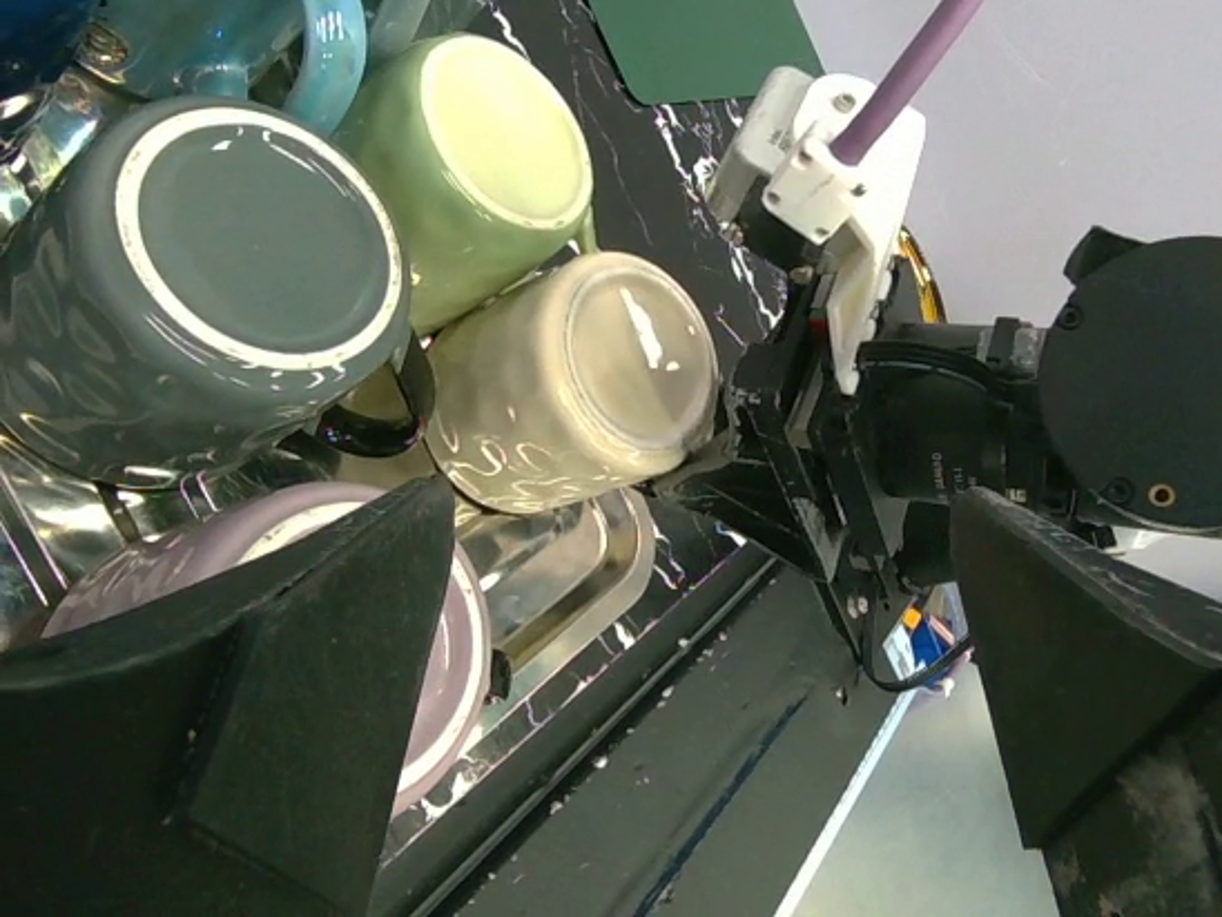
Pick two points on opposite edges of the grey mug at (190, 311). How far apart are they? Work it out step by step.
Real span ≈ 7.8 cm
Opposite edges: (78, 157), (280, 435)
Span in pixels = √((280 - 78)² + (435 - 157)²) = 344 px
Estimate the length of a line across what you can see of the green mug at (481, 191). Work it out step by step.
Real span ≈ 8.2 cm
Opposite edges: (419, 41), (518, 280)
Span in pixels = √((518 - 419)² + (280 - 41)²) = 259 px
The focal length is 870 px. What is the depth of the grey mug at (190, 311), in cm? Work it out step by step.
Distance = focal length × real span / span in pixels = 870 × 7.8 / 344 = 19.7 cm
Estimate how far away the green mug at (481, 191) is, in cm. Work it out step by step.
Distance = focal length × real span / span in pixels = 870 × 8.2 / 259 = 27.5 cm
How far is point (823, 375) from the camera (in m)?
0.246
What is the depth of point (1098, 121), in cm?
72.1
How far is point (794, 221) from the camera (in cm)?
20.9
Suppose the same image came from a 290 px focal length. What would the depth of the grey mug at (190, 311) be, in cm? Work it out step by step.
Distance = focal length × real span / span in pixels = 290 × 7.8 / 344 = 6.6 cm
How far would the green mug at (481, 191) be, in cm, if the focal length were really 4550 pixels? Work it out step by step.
Distance = focal length × real span / span in pixels = 4550 × 8.2 / 259 = 144.1 cm
